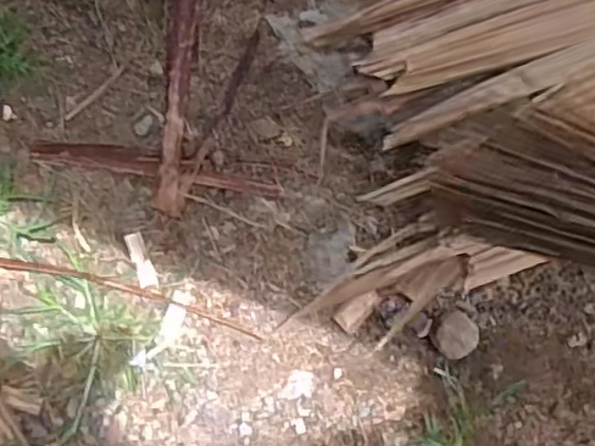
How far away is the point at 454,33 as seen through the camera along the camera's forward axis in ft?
2.374

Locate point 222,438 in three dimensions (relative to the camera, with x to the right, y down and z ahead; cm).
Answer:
(-8.7, 25.1, 85.4)

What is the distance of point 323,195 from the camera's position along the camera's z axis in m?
0.811

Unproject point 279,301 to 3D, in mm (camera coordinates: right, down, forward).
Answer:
(-20, 90, 833)

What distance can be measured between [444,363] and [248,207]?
0.281m

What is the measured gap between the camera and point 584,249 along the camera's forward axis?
0.529m

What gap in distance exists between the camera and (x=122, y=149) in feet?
2.798

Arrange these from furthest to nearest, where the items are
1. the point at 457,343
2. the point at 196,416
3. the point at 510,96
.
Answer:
the point at 196,416 → the point at 457,343 → the point at 510,96

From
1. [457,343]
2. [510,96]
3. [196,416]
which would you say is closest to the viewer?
[510,96]

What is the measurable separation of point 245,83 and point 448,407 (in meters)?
0.423

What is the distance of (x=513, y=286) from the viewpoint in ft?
2.625

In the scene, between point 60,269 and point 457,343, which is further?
point 60,269

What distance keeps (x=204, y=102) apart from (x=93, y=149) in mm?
148

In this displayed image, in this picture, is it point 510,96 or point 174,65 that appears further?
point 174,65

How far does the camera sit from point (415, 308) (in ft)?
2.500

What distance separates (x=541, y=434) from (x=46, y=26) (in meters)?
0.736

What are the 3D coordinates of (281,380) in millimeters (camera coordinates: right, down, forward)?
(-19, 182, 842)

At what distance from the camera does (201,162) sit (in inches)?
32.63

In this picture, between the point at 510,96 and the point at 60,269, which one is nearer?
the point at 510,96

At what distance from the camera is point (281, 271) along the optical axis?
0.830 m

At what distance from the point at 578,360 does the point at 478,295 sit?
12.9 centimetres

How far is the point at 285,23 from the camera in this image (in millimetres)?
799

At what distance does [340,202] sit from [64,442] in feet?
1.442
